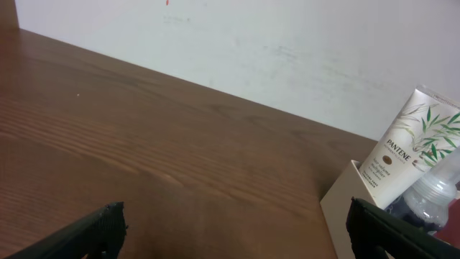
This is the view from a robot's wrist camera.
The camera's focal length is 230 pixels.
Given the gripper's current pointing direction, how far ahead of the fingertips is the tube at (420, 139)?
Roughly 14.5 centimeters.

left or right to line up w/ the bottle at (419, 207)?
right

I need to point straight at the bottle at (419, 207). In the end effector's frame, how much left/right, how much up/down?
Shift 21.3 centimeters right and 12.2 centimeters down.

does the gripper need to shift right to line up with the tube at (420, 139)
yes

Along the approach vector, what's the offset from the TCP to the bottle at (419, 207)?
About 12.6 centimeters, forward only.

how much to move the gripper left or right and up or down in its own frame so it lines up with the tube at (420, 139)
Shift 20.1 centimeters right and 4.4 centimeters down.

